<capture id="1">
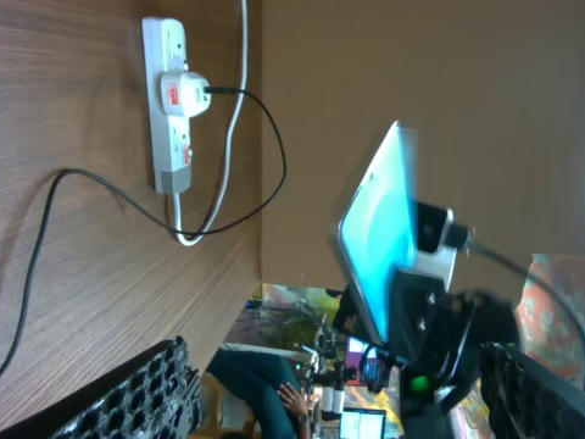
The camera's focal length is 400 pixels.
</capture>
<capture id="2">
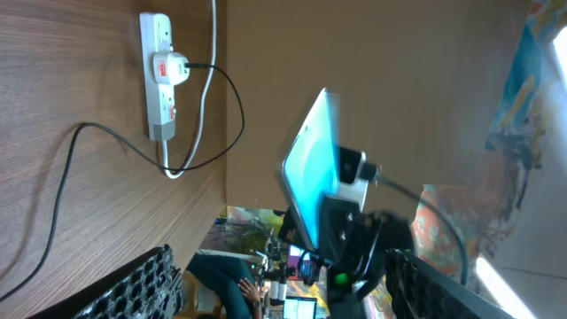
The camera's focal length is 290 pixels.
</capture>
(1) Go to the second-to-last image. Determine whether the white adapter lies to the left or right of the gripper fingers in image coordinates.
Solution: left
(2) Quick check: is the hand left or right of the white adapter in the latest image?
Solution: right
